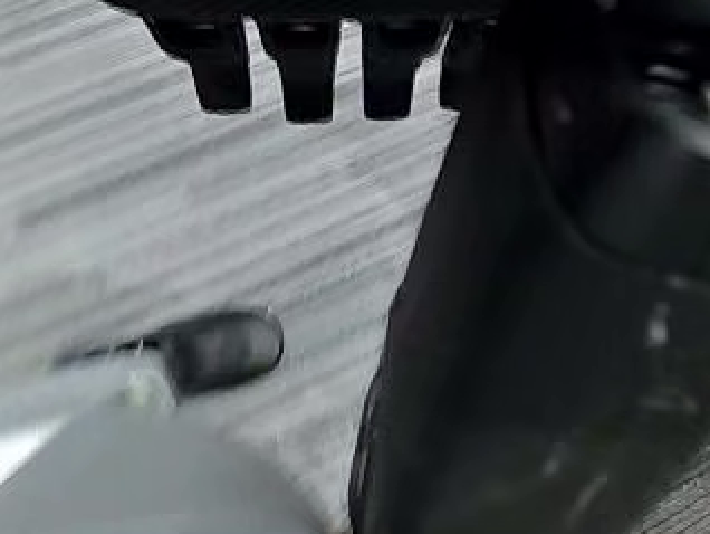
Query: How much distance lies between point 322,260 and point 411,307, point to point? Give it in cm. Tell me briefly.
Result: Point 322,260 and point 411,307 sit about 56.1cm from each other.
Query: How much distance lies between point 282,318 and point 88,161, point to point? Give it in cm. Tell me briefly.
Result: Point 282,318 and point 88,161 sit about 22.7cm from each other.
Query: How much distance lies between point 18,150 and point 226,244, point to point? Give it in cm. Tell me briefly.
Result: Point 18,150 and point 226,244 sit about 20.4cm from each other.
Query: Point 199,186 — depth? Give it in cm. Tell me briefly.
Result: In camera coordinates, point 199,186 has a depth of 61.8cm.
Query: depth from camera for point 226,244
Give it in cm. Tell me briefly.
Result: Looking through the camera, point 226,244 is about 61.4cm away.
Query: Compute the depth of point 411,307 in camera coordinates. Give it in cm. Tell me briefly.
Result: The range from the camera to point 411,307 is 6.4cm.
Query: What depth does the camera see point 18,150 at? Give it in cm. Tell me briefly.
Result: The z-distance from the camera to point 18,150 is 60.5cm.
